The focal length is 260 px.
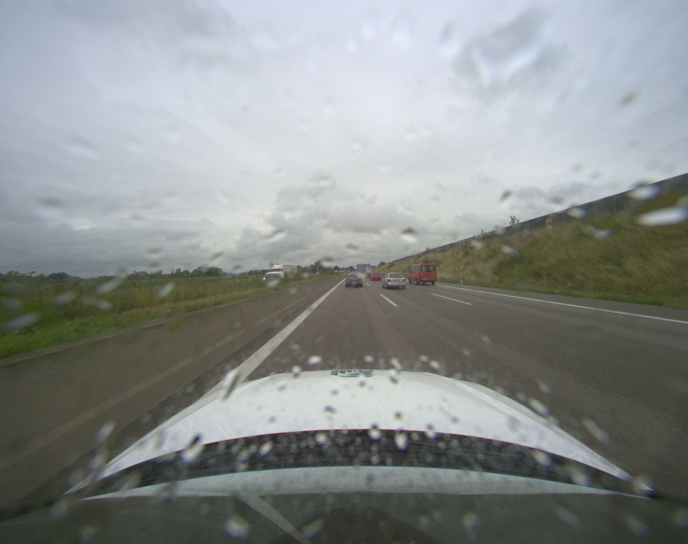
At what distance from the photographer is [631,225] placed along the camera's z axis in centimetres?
1972

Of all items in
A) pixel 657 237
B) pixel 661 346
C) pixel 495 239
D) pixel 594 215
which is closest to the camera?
pixel 661 346

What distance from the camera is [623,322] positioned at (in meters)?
7.19

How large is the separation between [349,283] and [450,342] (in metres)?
19.1

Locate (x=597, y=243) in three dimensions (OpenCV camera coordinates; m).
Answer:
(21.20, -2.32, 21.38)

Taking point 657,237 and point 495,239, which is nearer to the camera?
point 657,237

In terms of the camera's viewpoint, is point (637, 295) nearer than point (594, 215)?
Yes

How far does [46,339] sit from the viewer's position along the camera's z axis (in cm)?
238

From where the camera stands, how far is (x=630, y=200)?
23.1 m

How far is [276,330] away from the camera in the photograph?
22.7 ft

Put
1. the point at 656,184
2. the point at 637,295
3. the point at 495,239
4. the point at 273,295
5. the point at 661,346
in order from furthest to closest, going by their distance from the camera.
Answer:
the point at 495,239 > the point at 656,184 > the point at 637,295 > the point at 273,295 > the point at 661,346

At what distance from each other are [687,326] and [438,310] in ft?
20.4

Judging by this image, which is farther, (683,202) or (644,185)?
(644,185)

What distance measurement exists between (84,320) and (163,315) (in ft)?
3.04

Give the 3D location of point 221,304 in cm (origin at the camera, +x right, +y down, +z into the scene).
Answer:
(-261, 69, 560)

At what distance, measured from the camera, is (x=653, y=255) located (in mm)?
15750

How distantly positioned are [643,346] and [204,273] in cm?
1050

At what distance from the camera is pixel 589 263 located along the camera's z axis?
62.3ft

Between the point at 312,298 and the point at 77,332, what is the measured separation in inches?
478

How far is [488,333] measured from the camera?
6.28 metres

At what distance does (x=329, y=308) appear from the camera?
37.0 ft

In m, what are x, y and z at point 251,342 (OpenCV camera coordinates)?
(-2.03, 1.54, 5.79)

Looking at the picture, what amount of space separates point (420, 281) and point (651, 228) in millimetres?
17178
